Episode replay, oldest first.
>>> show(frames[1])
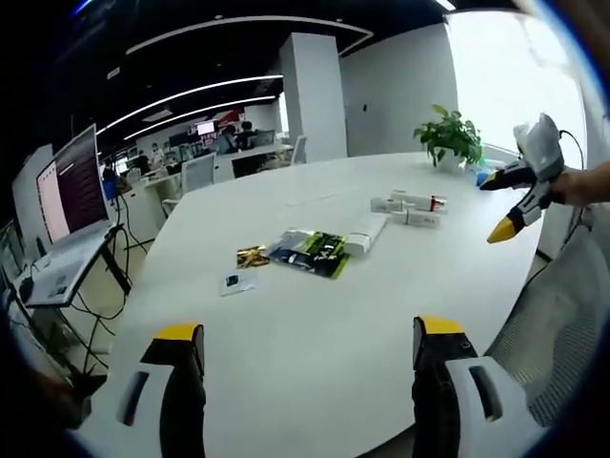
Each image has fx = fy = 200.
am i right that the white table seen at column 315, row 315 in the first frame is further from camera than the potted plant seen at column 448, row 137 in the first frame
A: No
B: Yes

A: No

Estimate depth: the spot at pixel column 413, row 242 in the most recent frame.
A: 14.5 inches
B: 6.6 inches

A: 14.5 inches

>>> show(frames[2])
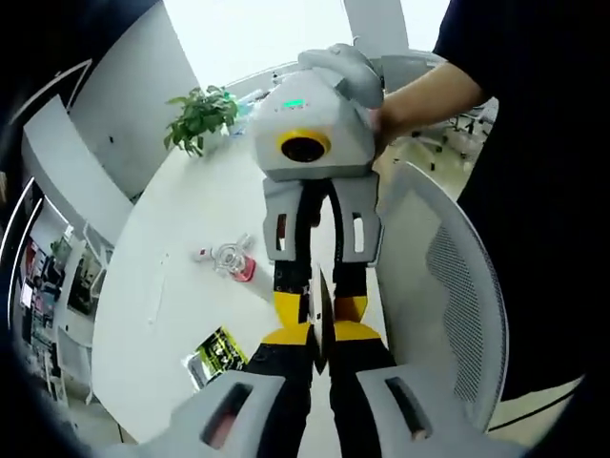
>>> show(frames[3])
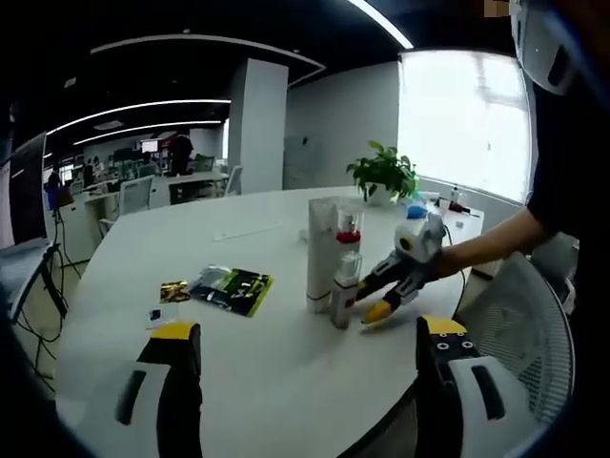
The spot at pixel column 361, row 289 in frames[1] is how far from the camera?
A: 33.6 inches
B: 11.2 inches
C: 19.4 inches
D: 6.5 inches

B: 11.2 inches

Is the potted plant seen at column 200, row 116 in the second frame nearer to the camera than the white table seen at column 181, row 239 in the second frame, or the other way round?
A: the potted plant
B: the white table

B: the white table

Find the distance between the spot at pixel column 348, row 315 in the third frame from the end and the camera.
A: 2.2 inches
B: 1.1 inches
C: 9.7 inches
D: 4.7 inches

C: 9.7 inches

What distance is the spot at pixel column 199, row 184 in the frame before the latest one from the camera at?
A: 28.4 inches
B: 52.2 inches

A: 28.4 inches

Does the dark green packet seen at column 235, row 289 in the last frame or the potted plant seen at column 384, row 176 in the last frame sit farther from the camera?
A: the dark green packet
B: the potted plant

B: the potted plant

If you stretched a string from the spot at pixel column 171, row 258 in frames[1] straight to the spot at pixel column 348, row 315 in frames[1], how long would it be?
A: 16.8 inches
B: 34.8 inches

A: 16.8 inches

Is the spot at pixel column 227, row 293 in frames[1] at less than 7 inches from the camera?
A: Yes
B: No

B: No

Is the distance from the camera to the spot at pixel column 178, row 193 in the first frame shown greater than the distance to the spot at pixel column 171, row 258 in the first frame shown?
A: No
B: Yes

B: Yes

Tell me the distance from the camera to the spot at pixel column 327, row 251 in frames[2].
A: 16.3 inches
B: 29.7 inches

A: 16.3 inches

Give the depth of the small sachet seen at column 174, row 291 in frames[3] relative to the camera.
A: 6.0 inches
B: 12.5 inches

B: 12.5 inches

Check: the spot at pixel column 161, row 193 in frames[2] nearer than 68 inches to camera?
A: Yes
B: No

A: Yes

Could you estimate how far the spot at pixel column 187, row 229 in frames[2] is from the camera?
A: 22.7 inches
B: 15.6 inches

A: 22.7 inches

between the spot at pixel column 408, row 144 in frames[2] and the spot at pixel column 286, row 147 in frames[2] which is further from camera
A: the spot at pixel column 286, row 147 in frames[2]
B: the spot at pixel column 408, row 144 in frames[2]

B: the spot at pixel column 408, row 144 in frames[2]

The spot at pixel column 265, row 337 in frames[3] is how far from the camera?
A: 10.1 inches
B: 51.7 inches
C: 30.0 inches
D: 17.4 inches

A: 10.1 inches

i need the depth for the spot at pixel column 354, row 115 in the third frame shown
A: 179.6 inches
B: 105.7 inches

B: 105.7 inches

